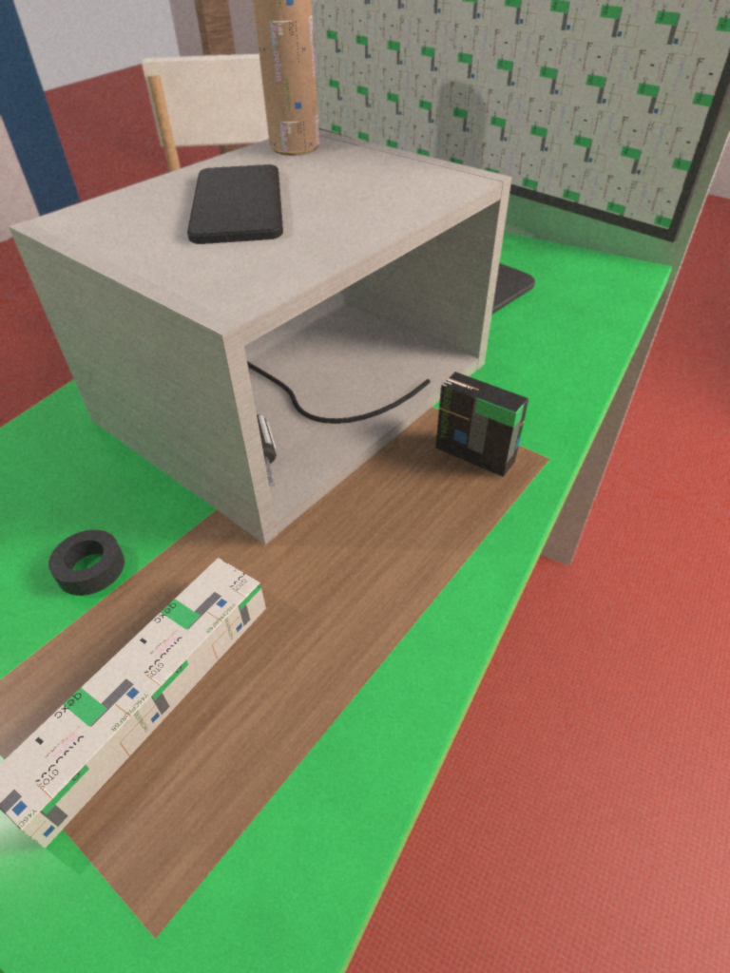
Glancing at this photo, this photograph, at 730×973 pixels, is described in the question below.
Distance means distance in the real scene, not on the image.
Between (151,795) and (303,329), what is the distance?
1.784 ft

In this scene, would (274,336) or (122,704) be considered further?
(274,336)

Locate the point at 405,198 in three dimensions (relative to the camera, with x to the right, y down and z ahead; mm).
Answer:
(36, -259, 546)

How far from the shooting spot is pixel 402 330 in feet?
2.48

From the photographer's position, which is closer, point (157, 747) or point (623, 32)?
point (157, 747)

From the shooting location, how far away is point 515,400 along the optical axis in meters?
0.55

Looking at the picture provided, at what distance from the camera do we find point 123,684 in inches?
16.02

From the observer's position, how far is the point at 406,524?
55.1 cm

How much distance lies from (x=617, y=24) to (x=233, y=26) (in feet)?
15.71

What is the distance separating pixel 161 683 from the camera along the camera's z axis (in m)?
0.41

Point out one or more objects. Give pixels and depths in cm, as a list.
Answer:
- box (124, 702): 39.8 cm

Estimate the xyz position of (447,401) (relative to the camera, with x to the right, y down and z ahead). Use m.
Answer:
(0.078, -0.080, 0.574)

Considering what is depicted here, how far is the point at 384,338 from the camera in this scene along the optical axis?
74.2cm

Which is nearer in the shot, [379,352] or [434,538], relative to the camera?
[434,538]

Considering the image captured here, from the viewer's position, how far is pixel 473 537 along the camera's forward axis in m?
0.54

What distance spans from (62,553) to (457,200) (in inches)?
18.02

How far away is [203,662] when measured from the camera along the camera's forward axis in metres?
0.44

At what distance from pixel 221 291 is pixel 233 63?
49.62 inches
